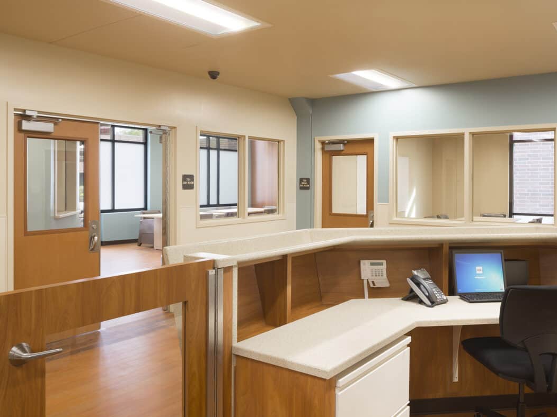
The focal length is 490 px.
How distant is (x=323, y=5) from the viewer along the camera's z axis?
3.21 m

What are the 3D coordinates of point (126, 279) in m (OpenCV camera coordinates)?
(-0.49, 0.23, 1.58)

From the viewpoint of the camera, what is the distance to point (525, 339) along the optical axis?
7.75 feet

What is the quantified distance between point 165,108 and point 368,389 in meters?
3.90

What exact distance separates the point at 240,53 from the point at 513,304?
3.16 metres

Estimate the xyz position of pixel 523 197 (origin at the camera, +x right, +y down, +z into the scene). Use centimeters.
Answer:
(396, -18, 781)

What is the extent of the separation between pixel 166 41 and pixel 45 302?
313 centimetres

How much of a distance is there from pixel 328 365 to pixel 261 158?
20.8ft

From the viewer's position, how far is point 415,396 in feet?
9.78

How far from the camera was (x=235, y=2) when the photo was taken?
3176 millimetres

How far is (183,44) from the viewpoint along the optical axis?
162 inches

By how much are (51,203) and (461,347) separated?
344cm

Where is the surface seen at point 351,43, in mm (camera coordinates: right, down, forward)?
(610, -1385, 4081)

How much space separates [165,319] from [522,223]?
17.1 ft

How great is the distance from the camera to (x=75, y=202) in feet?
14.5

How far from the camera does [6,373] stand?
1300 mm

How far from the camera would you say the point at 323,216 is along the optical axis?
690 centimetres

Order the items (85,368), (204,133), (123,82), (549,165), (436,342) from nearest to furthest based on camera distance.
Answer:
(85,368) < (436,342) < (123,82) < (204,133) < (549,165)

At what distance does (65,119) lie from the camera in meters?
4.29

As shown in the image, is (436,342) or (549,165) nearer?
(436,342)

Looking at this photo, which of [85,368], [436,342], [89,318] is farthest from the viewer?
[436,342]

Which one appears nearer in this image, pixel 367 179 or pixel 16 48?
pixel 16 48

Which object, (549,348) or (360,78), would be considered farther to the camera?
(360,78)
